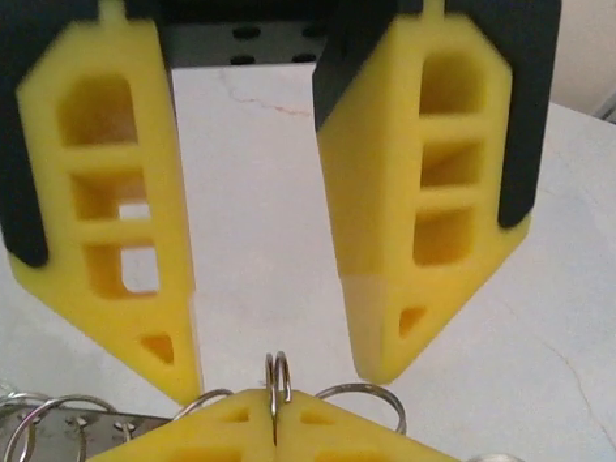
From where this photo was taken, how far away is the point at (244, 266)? around 31.8 centimetres
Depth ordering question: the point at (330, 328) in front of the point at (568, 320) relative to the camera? yes
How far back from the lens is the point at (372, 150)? around 8.9 centimetres
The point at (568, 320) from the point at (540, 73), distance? around 37.5 centimetres
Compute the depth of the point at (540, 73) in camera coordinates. around 8.2 centimetres
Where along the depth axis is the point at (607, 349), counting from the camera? around 40.2 centimetres
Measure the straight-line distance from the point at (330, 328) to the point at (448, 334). around 8.7 centimetres
